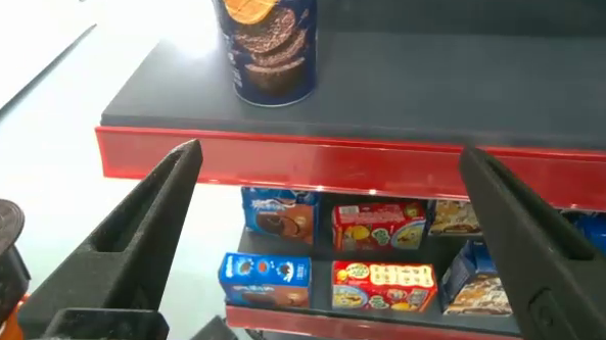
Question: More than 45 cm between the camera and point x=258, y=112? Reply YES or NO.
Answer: NO.

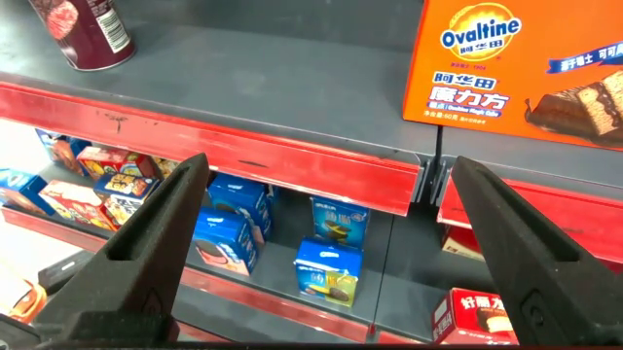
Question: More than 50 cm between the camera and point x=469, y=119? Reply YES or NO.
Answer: NO.

